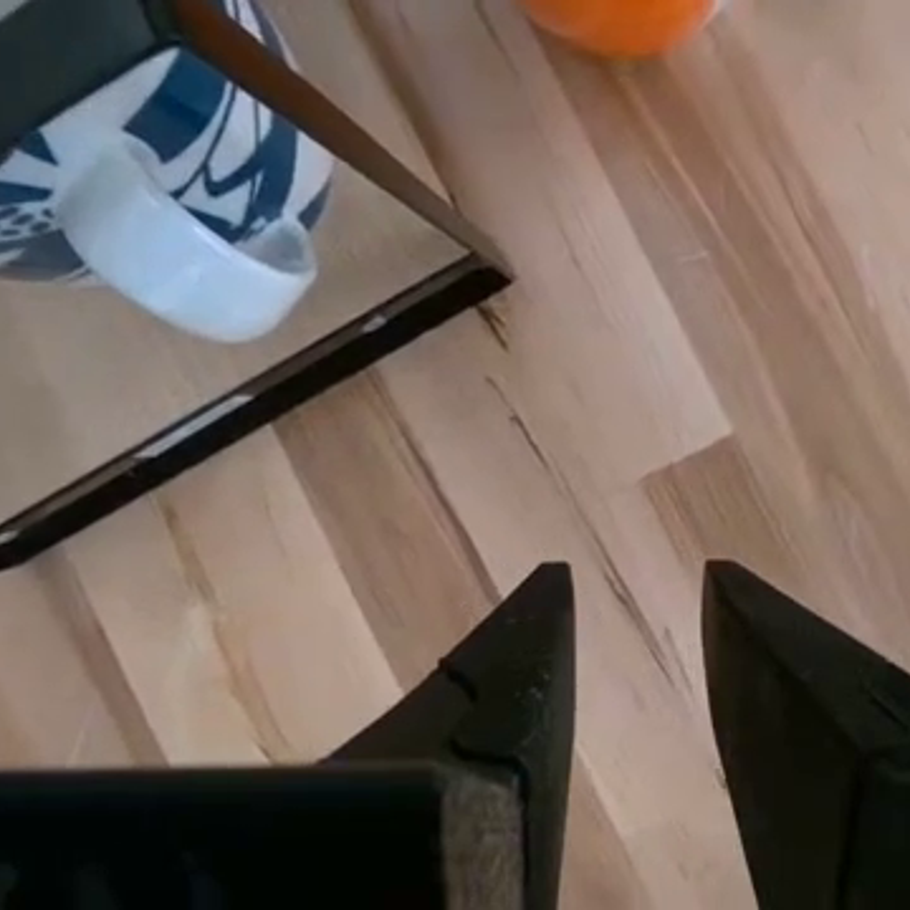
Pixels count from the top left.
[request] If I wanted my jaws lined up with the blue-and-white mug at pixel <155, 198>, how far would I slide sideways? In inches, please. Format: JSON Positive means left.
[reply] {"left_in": 2.8}
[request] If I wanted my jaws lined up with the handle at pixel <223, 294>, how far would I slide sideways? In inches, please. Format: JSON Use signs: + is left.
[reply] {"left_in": 2.6}
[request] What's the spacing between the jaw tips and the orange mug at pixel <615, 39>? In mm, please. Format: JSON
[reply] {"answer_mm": 161}
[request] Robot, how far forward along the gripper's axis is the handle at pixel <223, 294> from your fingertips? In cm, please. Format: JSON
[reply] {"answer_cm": 3.6}
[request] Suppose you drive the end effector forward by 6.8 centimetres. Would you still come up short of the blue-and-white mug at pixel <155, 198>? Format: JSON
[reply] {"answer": false}
